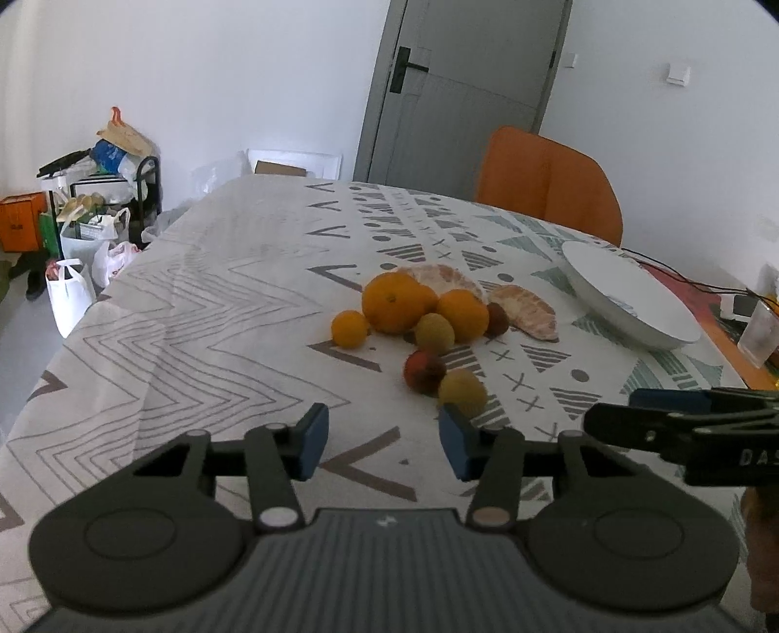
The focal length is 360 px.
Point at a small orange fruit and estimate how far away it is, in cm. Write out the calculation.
Pixel: (349, 329)
Edges: (349, 309), (349, 348)
Apparent size = 348 - 309 = 39 px
Real size ≈ 2.4 cm
Depth = focal length · real size / apparent size = 360 · 2.4 / 39 = 22.2 cm
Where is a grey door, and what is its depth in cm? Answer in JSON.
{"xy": [463, 93], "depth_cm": 145.3}
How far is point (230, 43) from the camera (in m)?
1.158
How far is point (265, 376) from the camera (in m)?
0.191
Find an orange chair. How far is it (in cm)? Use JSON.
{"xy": [546, 180], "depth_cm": 83.5}
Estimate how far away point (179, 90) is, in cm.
123.8
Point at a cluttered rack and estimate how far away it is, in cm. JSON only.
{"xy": [98, 205], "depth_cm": 122.7}
